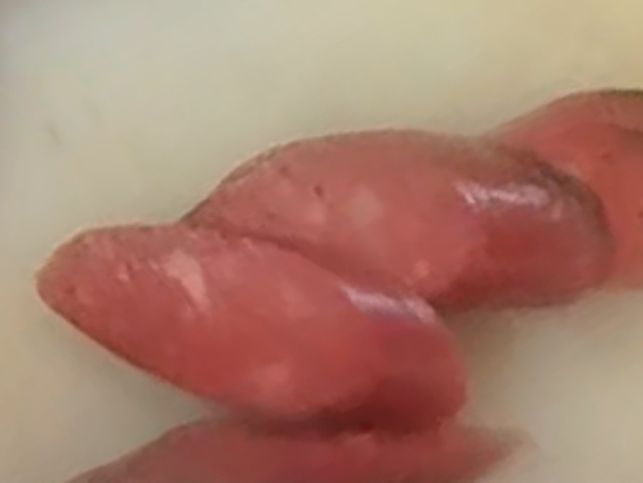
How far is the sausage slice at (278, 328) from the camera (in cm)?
34.1
